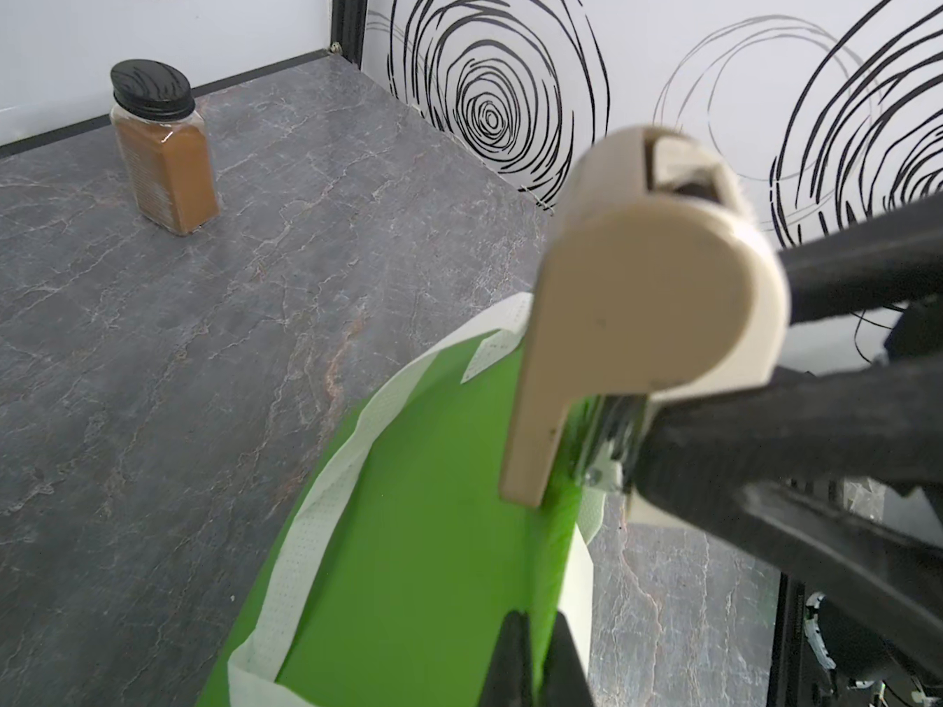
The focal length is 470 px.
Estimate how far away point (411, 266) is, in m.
0.454
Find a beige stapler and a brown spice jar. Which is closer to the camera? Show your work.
Beige stapler: at (650, 295), depth ≈ 5.6 cm
Brown spice jar: at (166, 156), depth ≈ 32.5 cm
Depths: 5.6 < 32.5
Closer to the camera: beige stapler
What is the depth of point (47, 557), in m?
0.251
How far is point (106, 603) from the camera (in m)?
0.251
